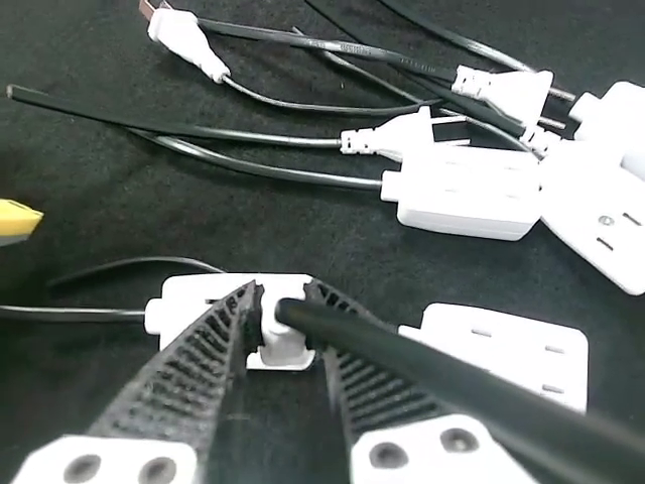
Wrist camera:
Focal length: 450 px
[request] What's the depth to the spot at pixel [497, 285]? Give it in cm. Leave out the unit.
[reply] 16.9
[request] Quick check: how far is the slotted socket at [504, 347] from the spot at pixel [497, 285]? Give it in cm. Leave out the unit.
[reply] 3.4
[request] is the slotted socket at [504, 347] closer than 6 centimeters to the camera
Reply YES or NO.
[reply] NO.
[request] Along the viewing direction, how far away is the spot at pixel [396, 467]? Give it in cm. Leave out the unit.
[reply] 7.5
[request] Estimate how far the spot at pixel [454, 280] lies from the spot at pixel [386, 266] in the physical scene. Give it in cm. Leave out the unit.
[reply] 2.6
